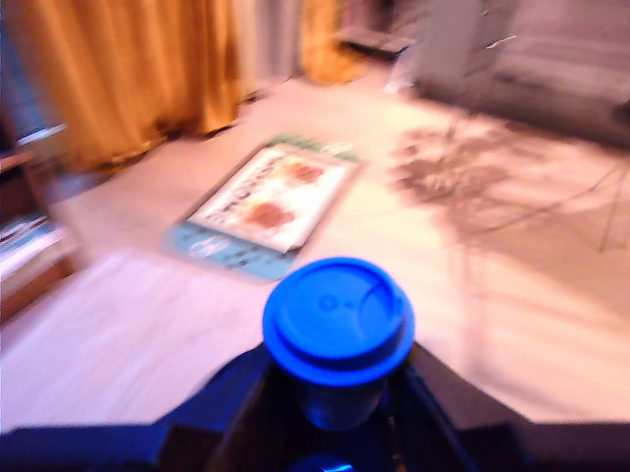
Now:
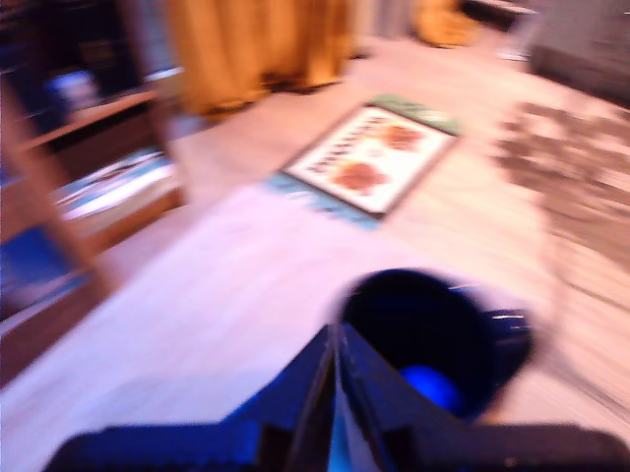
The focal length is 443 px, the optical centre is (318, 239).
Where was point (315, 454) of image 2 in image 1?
on the gripper
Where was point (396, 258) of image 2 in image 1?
hidden
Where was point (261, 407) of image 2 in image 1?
on the gripper
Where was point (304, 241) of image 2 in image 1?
[185, 308]
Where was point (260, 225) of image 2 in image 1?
[129, 298]
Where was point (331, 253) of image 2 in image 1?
[218, 318]
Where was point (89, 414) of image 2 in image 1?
out of view
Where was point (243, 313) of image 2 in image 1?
[108, 416]
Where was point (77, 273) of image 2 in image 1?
out of view
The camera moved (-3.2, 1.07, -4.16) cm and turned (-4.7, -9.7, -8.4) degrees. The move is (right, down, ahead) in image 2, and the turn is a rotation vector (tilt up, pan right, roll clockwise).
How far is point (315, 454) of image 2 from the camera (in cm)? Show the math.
Same point in image 1: it moves with the camera, so can't triangulate
Depth ~ 8.7 cm
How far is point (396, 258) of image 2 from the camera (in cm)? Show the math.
Same point in image 1: hidden, so can't triangulate
Depth ~ 35.9 cm
